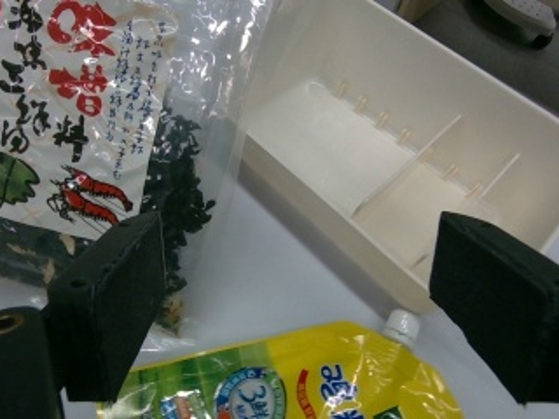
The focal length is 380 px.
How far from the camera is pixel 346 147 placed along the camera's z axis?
0.33 m

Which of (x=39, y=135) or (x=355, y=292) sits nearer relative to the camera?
(x=39, y=135)

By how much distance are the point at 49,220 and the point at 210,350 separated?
0.12 m

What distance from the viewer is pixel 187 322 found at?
244 mm

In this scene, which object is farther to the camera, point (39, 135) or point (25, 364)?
point (39, 135)

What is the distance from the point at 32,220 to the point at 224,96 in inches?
4.73

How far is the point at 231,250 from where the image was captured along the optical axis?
0.27 m

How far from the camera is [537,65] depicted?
4.794 feet

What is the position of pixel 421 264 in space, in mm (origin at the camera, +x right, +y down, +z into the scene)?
(106, 41, 286)

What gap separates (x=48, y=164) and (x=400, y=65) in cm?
26.1

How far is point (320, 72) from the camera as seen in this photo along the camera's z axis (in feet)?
1.19

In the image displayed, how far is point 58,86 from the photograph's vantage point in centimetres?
17.5

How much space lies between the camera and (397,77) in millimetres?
313

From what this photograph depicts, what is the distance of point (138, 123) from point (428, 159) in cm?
24.7

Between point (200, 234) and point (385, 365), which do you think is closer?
point (200, 234)

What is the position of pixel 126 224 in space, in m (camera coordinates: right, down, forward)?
(-0.036, 0.003, 0.087)

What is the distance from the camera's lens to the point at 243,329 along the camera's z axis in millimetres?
247

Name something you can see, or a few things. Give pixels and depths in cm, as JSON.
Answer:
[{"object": "pouch", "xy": [282, 374], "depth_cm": 21.7}, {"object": "bag", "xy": [62, 131], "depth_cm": 18.1}]
